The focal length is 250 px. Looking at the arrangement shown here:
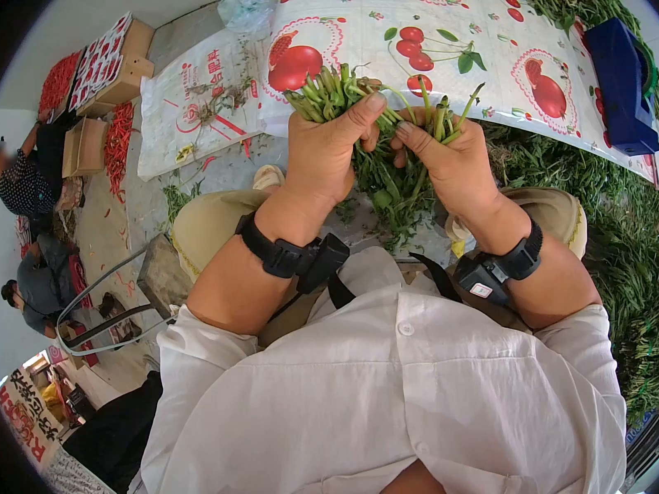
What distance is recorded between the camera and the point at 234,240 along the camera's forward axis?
24.0cm

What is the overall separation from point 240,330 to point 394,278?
20.9cm

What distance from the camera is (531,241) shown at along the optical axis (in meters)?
0.18

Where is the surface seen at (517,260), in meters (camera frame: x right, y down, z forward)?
(0.175, 0.013, 0.187)

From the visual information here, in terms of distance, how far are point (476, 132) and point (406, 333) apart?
175 millimetres

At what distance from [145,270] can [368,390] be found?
3.537 feet

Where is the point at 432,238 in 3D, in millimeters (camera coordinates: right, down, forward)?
(310, -27, 716)

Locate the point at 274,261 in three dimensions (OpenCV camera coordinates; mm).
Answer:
(-50, 13, 228)

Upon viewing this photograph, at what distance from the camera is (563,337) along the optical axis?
15.9 centimetres

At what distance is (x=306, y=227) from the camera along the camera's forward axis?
0.733 feet

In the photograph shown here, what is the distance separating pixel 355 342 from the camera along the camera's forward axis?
0.18 meters

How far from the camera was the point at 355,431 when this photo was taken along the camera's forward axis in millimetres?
127

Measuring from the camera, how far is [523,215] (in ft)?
0.60

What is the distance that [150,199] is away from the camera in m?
0.83

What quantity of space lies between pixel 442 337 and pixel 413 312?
36 mm

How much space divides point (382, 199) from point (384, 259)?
15.3 centimetres

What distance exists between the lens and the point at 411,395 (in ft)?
0.48
